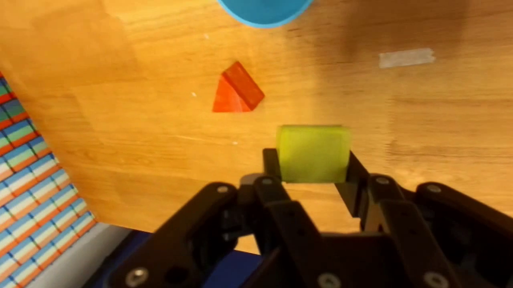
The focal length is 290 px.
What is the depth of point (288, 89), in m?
0.312
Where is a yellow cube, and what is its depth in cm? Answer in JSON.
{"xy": [313, 153], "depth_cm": 14.8}
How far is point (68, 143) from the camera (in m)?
0.535
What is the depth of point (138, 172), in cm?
49.9
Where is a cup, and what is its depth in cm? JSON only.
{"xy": [266, 12], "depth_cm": 22.7}
